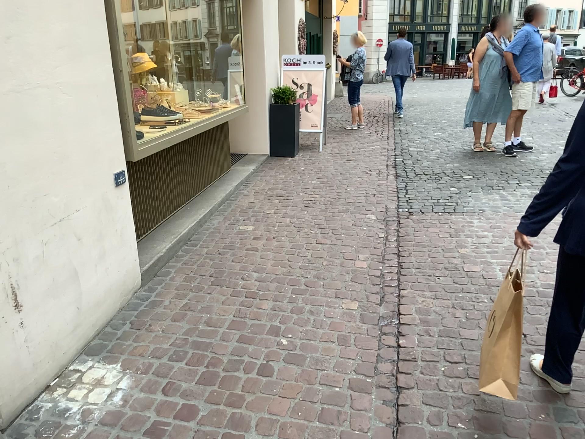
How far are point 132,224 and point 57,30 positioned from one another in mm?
1120

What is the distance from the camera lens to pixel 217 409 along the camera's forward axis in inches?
80.6

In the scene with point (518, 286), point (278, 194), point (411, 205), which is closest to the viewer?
point (518, 286)

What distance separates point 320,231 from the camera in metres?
3.96

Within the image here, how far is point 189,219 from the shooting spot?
400cm

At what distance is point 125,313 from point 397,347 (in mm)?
1519

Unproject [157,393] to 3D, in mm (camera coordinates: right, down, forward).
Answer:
(-572, 764, 2141)

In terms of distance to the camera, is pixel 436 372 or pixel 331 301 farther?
pixel 331 301

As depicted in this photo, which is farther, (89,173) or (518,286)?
(89,173)

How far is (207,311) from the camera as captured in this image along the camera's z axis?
2.79m

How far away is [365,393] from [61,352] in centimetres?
141

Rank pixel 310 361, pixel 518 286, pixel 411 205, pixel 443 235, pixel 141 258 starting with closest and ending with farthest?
pixel 518 286, pixel 310 361, pixel 141 258, pixel 443 235, pixel 411 205

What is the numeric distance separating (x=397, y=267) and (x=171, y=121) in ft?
6.93

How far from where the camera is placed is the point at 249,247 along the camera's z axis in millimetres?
3652

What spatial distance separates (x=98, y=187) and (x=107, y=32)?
2.73 ft

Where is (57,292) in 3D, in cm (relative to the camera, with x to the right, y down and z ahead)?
(-105, 33, 222)

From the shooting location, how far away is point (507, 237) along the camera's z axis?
3695 millimetres

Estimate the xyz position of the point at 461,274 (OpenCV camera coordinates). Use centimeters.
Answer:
(114, 36, 317)

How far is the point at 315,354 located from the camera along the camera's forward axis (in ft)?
7.89

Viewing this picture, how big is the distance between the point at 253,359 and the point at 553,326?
1.33 m

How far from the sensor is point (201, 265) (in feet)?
11.0

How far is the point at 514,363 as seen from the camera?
67.9 inches

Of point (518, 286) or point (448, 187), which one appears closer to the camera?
point (518, 286)
